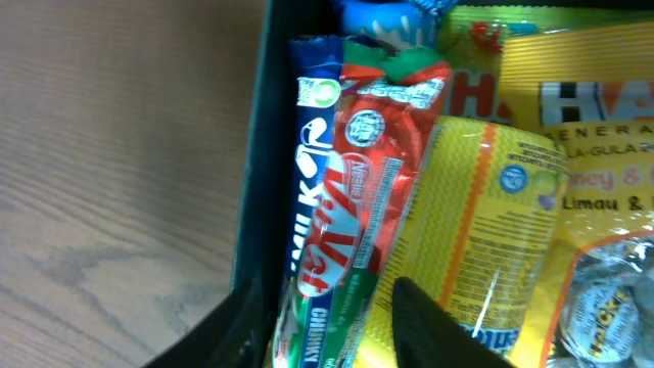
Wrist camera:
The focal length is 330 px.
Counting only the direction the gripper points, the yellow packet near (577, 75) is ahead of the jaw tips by 0.048 m.
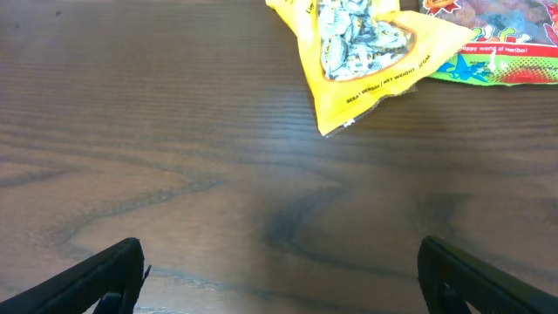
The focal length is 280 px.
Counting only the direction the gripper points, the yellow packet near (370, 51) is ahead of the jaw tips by 0.127 m.
